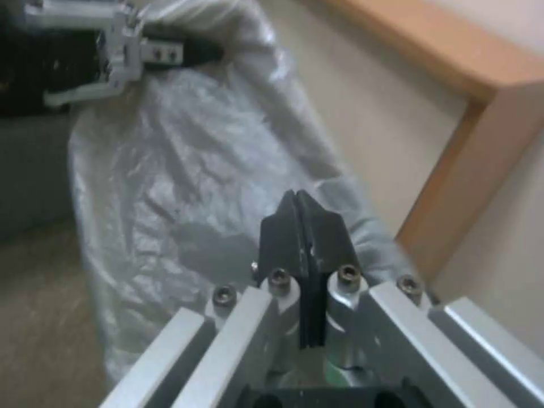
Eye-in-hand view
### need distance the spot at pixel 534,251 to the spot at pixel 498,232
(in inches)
2.1 in.

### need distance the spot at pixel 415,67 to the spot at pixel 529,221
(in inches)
14.8 in.

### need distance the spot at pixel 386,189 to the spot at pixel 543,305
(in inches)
15.4 in.

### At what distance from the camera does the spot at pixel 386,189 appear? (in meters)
0.325 m.

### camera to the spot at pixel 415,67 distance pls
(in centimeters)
27.5 cm.

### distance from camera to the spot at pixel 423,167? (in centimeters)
28.5 cm.

